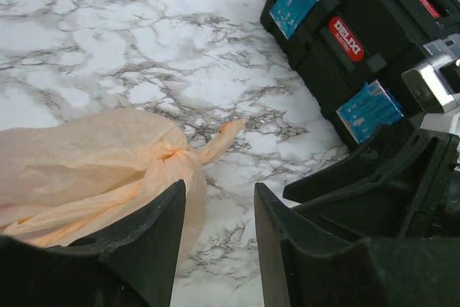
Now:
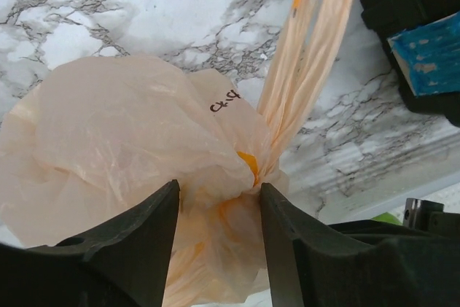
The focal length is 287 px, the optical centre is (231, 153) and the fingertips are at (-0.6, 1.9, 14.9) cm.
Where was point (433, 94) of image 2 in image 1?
[367, 138]
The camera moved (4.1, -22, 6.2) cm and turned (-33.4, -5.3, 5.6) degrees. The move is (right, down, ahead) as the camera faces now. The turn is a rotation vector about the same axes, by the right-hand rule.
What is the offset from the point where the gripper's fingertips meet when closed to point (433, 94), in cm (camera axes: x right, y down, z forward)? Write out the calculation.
Match in image 1: (367, 138)
Lens distortion: small
With the camera's turn undone = (367, 138) rotated by (33.4, 5.3, -5.6) degrees = (432, -88)
Disparity in y = -88 - 94 = -182 px
Pixels from centre = -88 - 153 = -241 px
Depth = (focal length * move down - pixels from centre * move ahead) / disparity = (287 * (-22) - (-241) * 6.2) / (-182) = (-6314 - (-1494.2)) / (-182) = -4819.8 / (-182) = 26.5 cm
Right of the camera: about 18.9 cm
Down from the camera: about -5.6 cm
Offset = (right, down, depth) - fingertips = (18.9, -5.6, 26.5) - (-0.6, 1.9, 14.9) = (19.5, -7.5, 11.6) cm
Between the fingers? no
